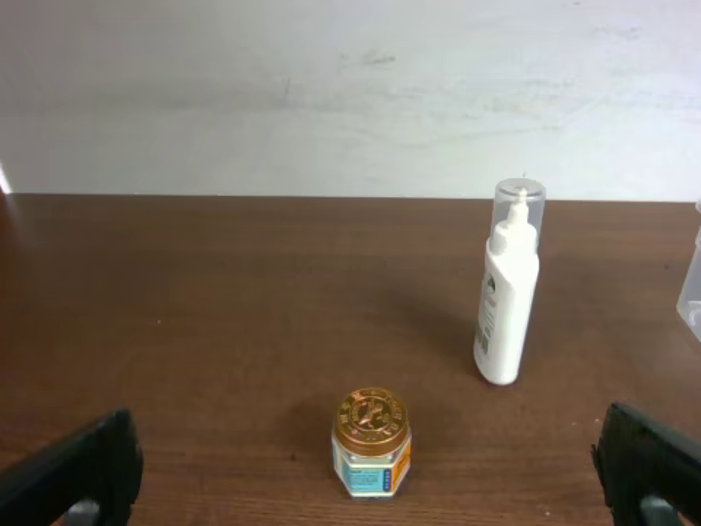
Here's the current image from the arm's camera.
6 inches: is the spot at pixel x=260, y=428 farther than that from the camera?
Yes

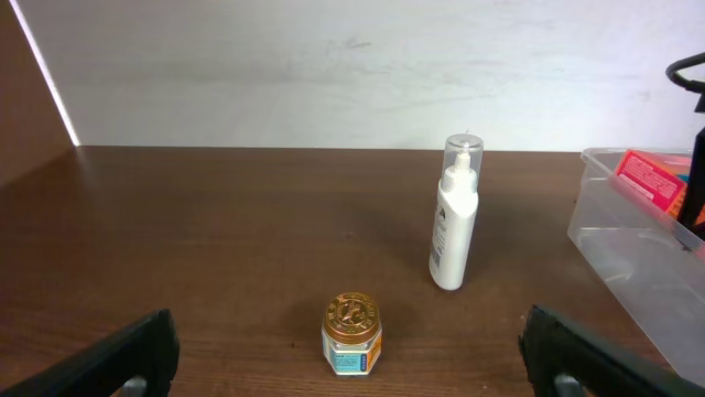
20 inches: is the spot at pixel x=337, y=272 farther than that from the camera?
No

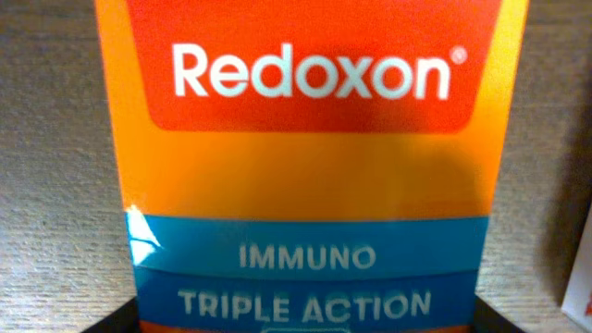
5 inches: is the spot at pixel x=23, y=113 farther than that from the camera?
No

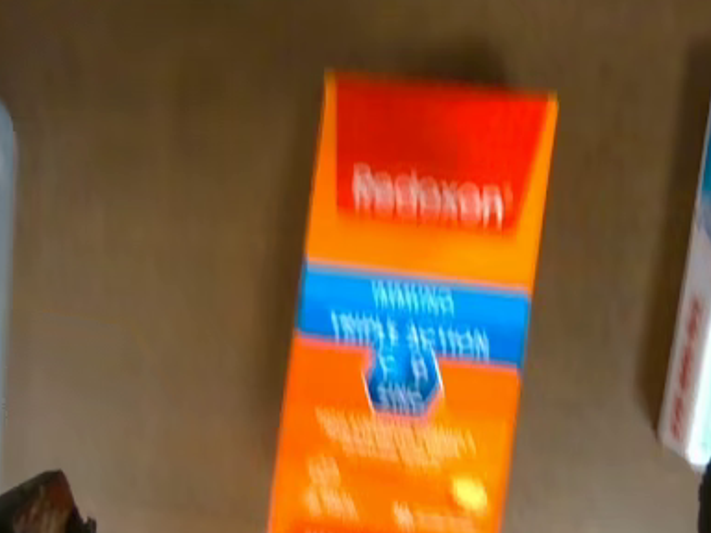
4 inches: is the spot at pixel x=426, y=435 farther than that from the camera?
Yes

